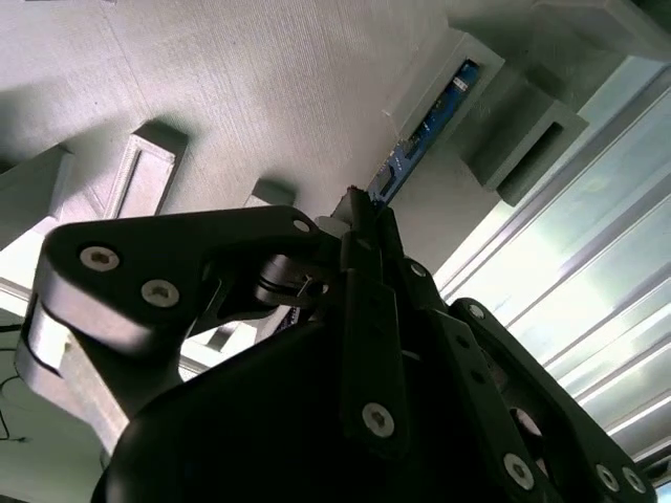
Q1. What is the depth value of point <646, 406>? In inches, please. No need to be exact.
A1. Roughly 10in from the viewpoint.

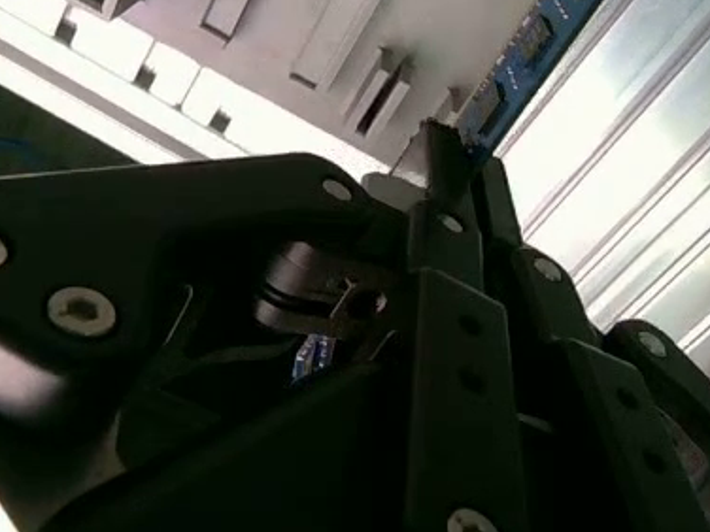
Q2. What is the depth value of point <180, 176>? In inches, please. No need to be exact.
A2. Roughly 4in from the viewpoint.

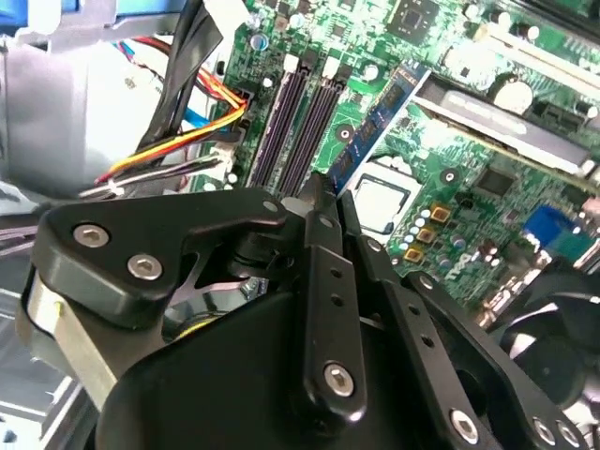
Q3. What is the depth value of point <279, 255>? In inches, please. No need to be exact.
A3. Roughly 5in from the viewpoint.

